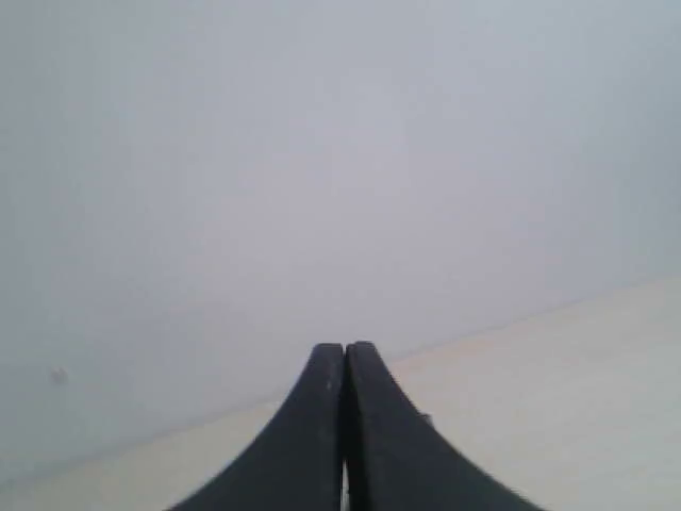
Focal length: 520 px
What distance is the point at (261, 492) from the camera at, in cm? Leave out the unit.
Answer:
6.4
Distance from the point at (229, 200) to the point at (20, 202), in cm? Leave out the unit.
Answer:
22.1
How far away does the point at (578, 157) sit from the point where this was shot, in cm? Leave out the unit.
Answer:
57.6
